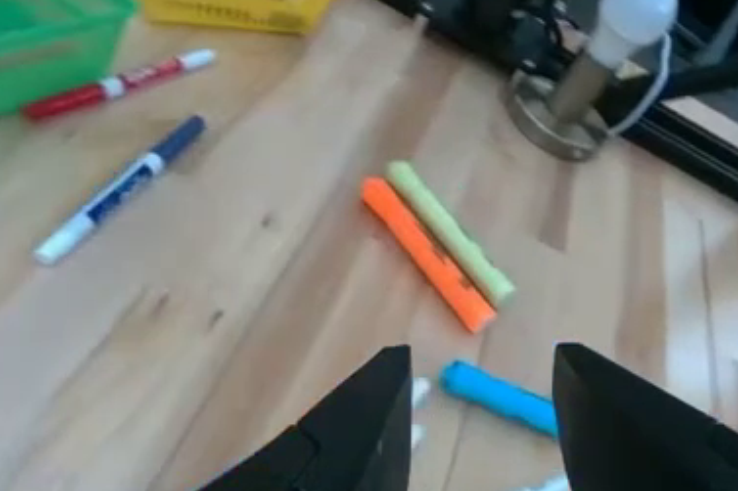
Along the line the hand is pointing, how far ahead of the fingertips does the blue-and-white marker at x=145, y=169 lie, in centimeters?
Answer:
25.1
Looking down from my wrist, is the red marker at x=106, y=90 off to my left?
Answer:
Yep.
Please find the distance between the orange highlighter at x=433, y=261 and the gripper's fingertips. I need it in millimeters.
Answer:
281
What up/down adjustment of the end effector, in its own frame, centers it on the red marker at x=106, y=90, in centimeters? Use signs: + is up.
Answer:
2.6
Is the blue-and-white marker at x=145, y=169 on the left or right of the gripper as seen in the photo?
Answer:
left
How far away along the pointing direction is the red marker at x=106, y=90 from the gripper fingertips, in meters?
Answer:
0.289
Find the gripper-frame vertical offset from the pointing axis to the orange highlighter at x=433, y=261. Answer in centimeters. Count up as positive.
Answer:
-7.5
